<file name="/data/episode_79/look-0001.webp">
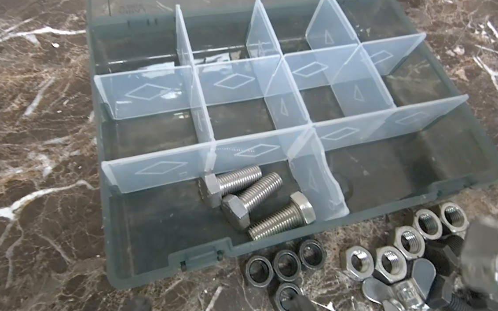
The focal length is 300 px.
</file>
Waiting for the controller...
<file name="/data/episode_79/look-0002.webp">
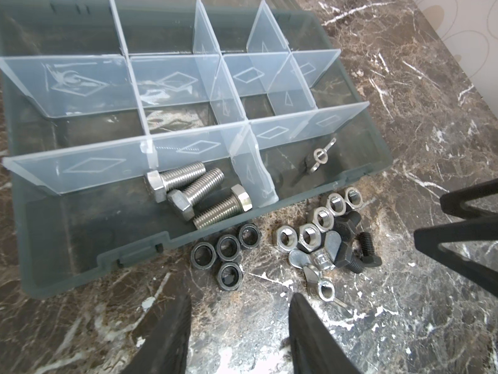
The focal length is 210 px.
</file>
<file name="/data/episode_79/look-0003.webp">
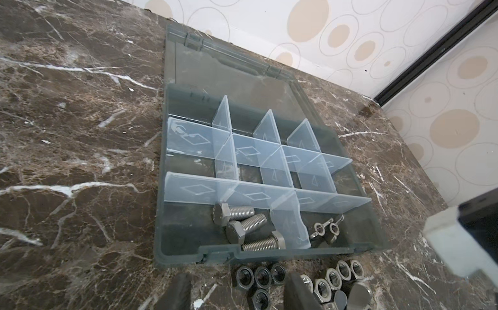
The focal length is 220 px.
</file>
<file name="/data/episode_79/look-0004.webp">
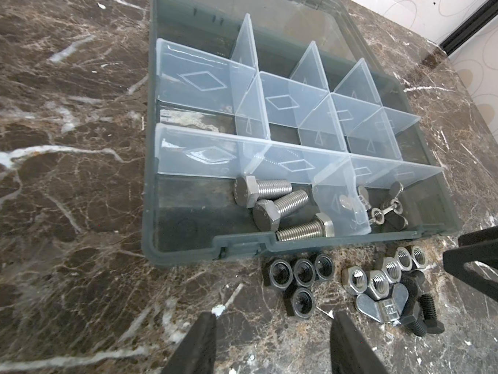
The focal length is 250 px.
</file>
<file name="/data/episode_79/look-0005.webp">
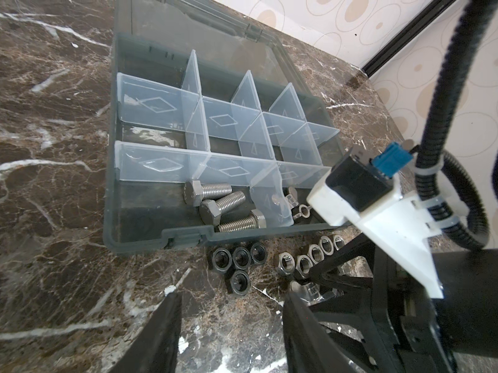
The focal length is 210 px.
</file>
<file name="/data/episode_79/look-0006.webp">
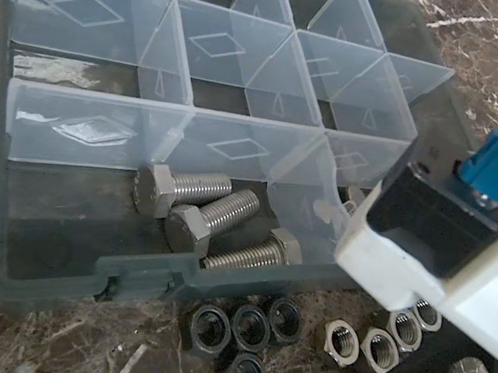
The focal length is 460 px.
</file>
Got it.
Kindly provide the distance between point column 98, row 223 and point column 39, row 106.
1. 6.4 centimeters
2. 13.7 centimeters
1

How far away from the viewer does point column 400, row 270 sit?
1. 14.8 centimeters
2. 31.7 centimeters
1

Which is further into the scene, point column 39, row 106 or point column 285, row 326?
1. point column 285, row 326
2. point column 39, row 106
1

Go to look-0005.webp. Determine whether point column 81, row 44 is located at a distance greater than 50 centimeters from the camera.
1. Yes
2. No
2

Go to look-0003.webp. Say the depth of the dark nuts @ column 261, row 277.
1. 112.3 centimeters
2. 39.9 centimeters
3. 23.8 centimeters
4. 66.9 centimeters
3

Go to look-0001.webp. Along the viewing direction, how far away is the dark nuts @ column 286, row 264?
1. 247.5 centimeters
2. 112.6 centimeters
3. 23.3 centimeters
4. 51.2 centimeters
3

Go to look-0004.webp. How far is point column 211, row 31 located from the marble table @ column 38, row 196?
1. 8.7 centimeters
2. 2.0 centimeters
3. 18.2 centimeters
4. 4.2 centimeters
3

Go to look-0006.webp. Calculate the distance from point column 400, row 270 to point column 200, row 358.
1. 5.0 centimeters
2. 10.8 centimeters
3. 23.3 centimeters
2

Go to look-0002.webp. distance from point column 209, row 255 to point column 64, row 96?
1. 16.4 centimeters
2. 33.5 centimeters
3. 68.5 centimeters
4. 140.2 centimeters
1

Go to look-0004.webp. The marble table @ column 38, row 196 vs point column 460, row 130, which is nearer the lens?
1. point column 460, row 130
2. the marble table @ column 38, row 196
2

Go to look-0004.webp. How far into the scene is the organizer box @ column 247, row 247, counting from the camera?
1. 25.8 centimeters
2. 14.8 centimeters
2

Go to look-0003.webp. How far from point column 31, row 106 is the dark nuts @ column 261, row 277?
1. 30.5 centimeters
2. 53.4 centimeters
1

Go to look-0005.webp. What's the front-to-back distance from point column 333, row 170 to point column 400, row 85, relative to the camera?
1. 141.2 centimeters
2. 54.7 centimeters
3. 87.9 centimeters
2

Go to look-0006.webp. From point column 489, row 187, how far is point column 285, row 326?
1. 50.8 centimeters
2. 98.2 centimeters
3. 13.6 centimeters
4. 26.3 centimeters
3

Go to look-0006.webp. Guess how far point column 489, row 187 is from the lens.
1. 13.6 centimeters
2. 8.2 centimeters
1

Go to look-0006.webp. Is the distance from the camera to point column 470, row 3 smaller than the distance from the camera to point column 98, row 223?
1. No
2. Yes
1

